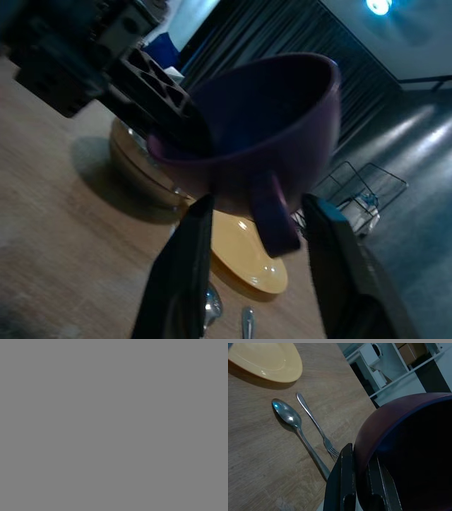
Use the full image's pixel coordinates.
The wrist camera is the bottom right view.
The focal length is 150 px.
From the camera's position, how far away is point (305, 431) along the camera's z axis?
27.7 centimetres

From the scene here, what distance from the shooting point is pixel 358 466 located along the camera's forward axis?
7.2cm

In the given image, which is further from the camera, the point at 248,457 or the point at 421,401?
the point at 248,457

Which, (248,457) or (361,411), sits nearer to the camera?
(248,457)

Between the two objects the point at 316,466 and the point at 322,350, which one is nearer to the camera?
the point at 316,466

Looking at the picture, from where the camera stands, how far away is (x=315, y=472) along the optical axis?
0.252m

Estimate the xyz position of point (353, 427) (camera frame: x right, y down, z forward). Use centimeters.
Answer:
(4.1, 0.1, 45.4)

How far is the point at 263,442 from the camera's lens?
0.208 metres

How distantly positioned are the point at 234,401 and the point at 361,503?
213 mm

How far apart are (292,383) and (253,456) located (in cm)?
18.3

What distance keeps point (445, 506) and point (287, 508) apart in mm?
175

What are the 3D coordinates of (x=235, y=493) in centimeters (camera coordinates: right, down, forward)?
(-10.8, 6.9, 15.8)

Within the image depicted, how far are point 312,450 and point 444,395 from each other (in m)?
0.225

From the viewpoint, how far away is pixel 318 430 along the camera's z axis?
1.010 ft

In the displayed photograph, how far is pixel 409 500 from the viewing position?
10.7 cm

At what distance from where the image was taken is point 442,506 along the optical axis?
0.096m

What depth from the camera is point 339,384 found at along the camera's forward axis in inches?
19.99
